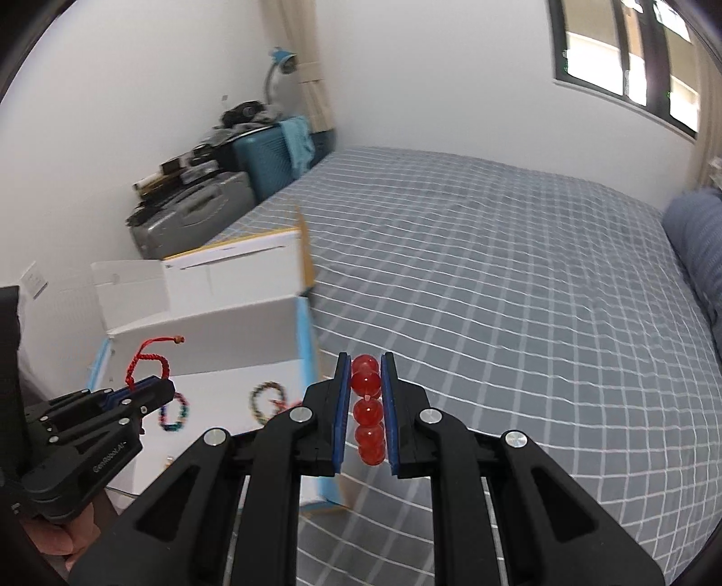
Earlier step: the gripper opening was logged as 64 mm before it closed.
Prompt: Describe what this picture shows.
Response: A black gripper holds a string of shiny red beads over a grey checked cover, beside an open white box with bracelets inside, while another black gripper with a red cord is at the left.

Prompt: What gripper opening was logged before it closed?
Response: 64 mm

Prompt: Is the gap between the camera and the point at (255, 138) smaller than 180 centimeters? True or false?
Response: True

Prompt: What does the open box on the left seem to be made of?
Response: It seems to be made of cardboard.

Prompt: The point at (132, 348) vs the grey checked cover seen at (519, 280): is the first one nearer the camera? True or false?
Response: True

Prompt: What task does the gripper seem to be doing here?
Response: It seems to be moving a beaded bracelet to or from an open box that has other bracelets in it.

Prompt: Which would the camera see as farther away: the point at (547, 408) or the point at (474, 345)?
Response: Of the point at (547, 408) and the point at (474, 345), the one sitting further away is the point at (474, 345).

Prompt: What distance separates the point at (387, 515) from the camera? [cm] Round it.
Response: The point at (387, 515) lies at roughly 23 centimeters from the camera.

